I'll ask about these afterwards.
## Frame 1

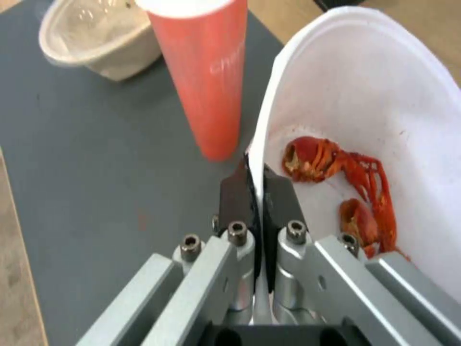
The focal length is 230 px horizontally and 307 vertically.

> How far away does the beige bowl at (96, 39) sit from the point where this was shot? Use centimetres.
34.2 centimetres
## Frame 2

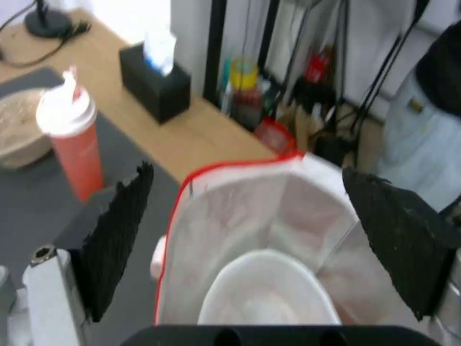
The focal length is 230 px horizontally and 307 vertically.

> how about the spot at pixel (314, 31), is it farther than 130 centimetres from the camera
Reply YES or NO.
YES
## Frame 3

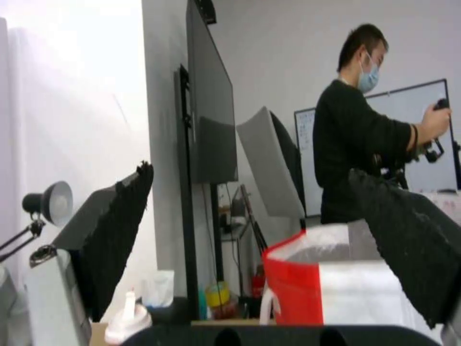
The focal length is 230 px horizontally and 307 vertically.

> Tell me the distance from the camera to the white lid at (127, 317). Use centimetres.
47.9 centimetres
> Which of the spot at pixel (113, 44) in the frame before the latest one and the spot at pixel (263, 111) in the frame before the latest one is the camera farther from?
the spot at pixel (263, 111) in the frame before the latest one
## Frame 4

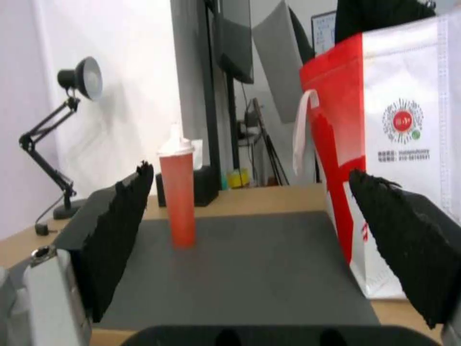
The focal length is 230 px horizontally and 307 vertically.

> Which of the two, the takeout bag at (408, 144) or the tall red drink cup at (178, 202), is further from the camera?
the tall red drink cup
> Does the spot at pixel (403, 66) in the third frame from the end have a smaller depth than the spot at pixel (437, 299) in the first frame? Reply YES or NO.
NO
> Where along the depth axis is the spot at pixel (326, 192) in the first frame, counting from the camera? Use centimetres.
21.0 centimetres
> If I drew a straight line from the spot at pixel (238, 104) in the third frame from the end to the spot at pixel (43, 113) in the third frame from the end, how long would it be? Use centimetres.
75.1 centimetres
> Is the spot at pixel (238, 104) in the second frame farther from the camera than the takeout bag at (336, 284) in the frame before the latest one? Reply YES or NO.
YES
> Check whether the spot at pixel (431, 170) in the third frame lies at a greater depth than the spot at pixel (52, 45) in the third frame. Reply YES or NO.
YES
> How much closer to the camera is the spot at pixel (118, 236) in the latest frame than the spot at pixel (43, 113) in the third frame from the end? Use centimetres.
30.5 centimetres
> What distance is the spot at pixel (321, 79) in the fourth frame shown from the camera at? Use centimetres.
39.6 centimetres
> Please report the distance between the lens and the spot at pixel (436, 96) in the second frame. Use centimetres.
75.2 centimetres
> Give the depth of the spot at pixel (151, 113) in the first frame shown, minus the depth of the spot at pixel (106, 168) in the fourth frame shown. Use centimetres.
-81.1 centimetres
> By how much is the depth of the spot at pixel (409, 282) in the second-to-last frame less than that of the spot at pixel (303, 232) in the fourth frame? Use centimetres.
48.3 centimetres
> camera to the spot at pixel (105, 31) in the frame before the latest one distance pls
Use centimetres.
101.5 centimetres
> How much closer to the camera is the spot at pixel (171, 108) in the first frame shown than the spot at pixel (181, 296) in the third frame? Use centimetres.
81.1 centimetres
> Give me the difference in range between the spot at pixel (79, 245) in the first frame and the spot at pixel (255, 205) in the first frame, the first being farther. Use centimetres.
16.3 centimetres
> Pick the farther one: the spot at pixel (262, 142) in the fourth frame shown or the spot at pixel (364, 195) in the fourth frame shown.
the spot at pixel (262, 142) in the fourth frame shown
